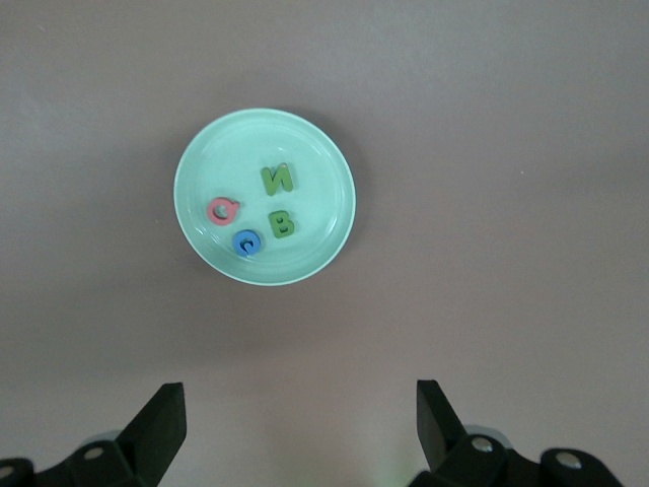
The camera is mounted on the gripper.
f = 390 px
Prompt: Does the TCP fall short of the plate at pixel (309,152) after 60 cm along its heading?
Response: No

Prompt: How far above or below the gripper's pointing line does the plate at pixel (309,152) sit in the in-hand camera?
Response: For the arm to point straight at the plate at pixel (309,152), its up/down shift in the gripper's own frame is 12.9 cm up.

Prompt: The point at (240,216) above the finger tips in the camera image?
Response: Yes.

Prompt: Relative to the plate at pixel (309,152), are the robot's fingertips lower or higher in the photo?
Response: In the photo, the robot's fingertips appear lower than the plate at pixel (309,152).

